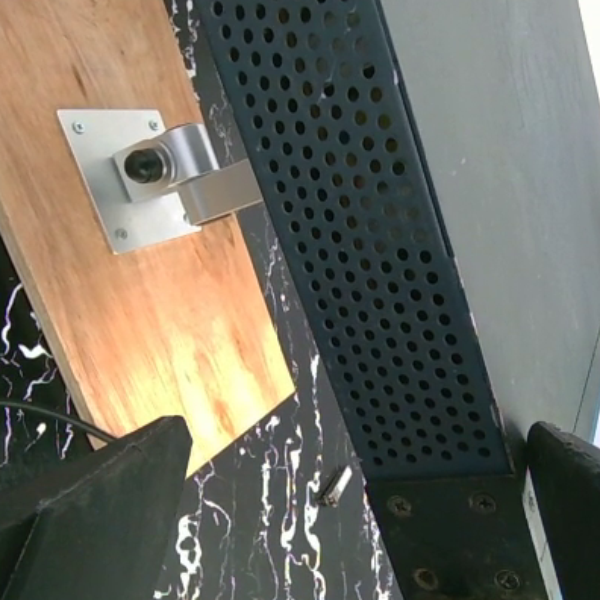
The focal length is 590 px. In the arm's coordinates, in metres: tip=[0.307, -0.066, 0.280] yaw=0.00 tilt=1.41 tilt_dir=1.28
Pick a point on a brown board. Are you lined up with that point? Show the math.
Brown board: pixel (158, 331)
Going straight down, the gripper lands: left of the picture
Error right in the picture: about 0.149 m
Error up in the picture: about 0.142 m
Picture right, in the arm's axes = (cos(yaw), sin(yaw)) = (cos(0.00), sin(0.00)) = (1.000, 0.000)
Picture up, in the arm's axes = (-sin(yaw), cos(yaw)) = (0.000, 1.000)
Move = error right * picture right + error up * picture up = 0.149 * (1.000, 0.000) + 0.142 * (0.000, 1.000) = (0.149, 0.142) m
New position = tip + move = (0.307, -0.066) + (0.149, 0.142) = (0.456, 0.076) m
Length of the move = sqrt(0.149^2 + 0.142^2) = 0.206 m
Lined up (within 0.02 m)? 0.206 >= 0.02, so no
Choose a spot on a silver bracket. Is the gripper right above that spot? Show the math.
Silver bracket: pixel (155, 179)
Going straight down, the gripper lands: left of the picture
Error right in the picture: about 0.097 m
Error up in the picture: about 0.231 m
Picture right, in the arm's axes = (cos(yaw), sin(yaw)) = (cos(0.00), sin(0.00)) = (1.000, 0.000)
Picture up, in the arm's axes = (-sin(yaw), cos(yaw)) = (0.000, 1.000)
Move = error right * picture right + error up * picture up = 0.097 * (1.000, 0.000) + 0.231 * (0.000, 1.000) = (0.097, 0.231) m
New position = tip + move = (0.307, -0.066) + (0.097, 0.231) = (0.404, 0.165) m
Length of the move = sqrt(0.097^2 + 0.231^2) = 0.251 m
Lined up (within 0.02 m)? 0.251 >= 0.02, so no
